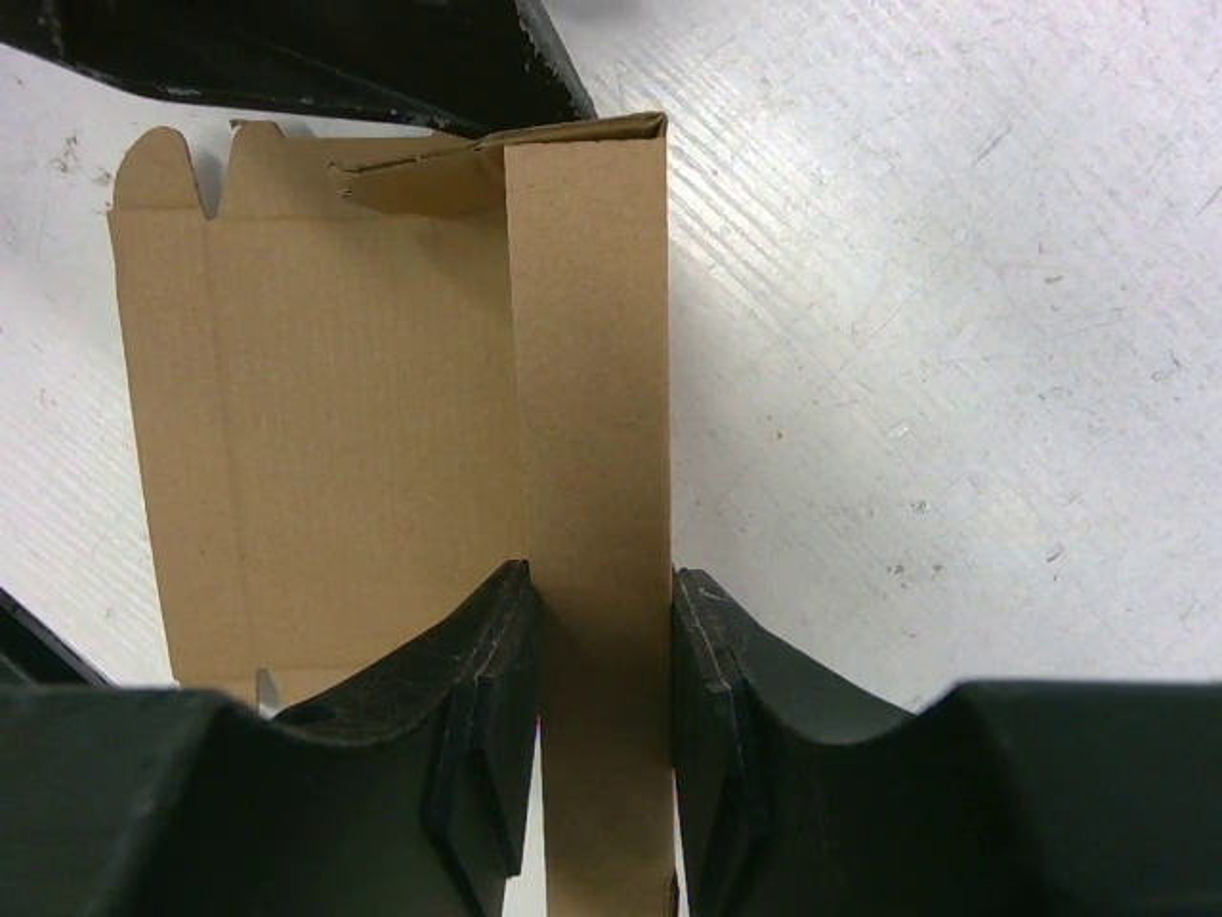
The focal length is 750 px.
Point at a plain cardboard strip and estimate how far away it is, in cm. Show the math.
Position in the image: (587, 201)
Opposite edges: (529, 531), (668, 526)
Size in the image = √((668 - 529)² + (531 - 526)²) = 139 px
Physical size ≈ 2.2 cm
Depth = focal length × physical size / size in the image = 750 × 2.2 / 139 = 11.9 cm
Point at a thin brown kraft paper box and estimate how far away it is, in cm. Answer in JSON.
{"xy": [401, 383], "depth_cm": 19.7}
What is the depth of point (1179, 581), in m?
0.195
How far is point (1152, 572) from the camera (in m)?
0.196
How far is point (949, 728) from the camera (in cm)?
3.4
